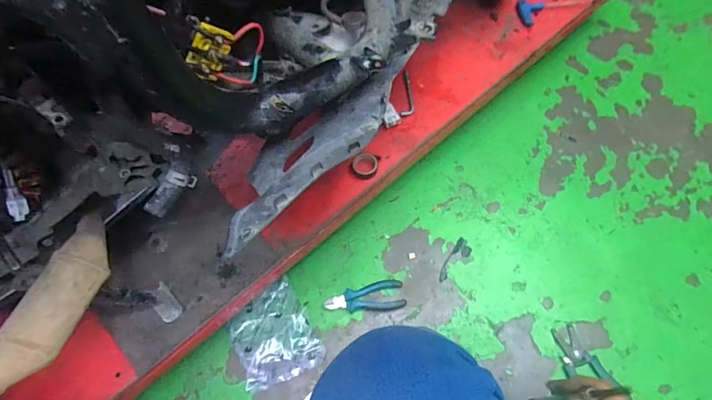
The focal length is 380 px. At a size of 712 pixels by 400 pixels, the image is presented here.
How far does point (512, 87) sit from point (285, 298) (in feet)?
2.43

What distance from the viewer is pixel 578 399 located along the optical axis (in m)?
0.41

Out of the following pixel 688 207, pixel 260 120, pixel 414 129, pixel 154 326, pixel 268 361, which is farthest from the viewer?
pixel 688 207

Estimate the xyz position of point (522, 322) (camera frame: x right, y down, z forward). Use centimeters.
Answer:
(31.4, 23.2, 71.8)

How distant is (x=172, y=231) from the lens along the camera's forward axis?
660mm

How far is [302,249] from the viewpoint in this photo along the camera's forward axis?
65.2 cm

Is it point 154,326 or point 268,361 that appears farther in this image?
point 268,361

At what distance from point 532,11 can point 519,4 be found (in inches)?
1.33

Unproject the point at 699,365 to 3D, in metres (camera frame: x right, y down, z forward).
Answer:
(0.618, 0.298, 0.684)

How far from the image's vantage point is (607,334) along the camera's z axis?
28.08 inches

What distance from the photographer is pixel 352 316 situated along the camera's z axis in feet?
2.38

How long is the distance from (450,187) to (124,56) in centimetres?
70.4

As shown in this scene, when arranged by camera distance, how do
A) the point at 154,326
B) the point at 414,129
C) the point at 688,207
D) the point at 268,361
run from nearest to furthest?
the point at 154,326
the point at 268,361
the point at 414,129
the point at 688,207

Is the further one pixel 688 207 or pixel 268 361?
pixel 688 207

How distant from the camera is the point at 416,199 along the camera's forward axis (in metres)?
0.84

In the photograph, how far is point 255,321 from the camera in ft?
2.27

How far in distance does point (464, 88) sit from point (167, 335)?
27.59 inches

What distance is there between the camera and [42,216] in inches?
15.71

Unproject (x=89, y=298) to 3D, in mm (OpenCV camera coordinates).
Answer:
(-293, 108, 417)

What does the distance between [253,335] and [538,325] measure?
52.9 centimetres

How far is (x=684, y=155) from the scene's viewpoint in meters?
0.86

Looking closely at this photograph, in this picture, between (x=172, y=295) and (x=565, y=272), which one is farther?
(x=565, y=272)

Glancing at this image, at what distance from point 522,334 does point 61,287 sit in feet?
2.33
